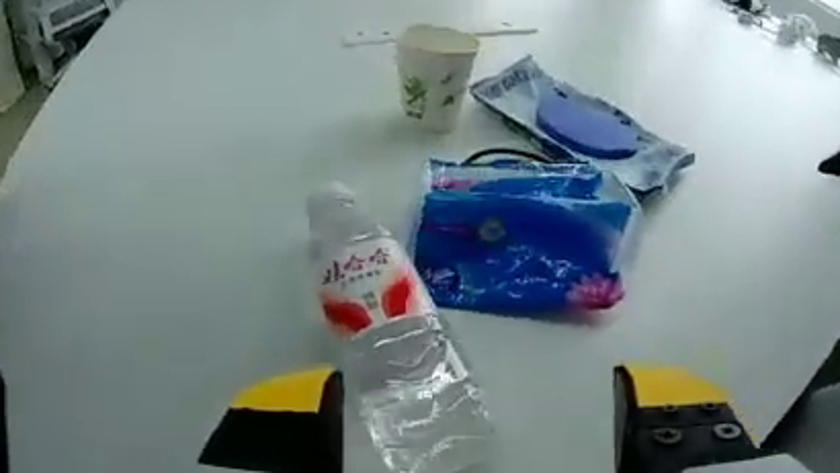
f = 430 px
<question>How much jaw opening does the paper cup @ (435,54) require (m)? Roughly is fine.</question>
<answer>0.06 meters</answer>
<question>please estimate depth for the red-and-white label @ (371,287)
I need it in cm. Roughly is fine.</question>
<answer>19 centimeters</answer>
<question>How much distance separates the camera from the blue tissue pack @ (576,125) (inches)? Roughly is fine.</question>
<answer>16 inches</answer>
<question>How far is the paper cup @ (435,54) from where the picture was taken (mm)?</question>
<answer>334 millimeters</answer>
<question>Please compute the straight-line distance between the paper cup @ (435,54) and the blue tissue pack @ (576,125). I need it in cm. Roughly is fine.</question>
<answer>16 centimeters</answer>
